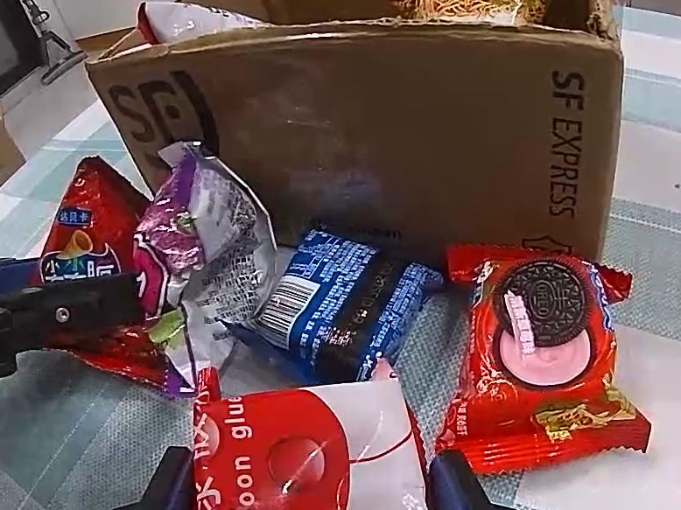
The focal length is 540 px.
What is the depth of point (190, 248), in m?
0.175
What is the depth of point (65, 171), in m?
0.364
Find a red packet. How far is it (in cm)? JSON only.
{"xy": [539, 398], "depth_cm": 14.0}
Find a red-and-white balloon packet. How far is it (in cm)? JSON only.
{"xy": [311, 481], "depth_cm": 10.3}
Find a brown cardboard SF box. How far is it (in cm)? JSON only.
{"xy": [417, 137], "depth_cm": 15.9}
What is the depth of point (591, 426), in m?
0.138
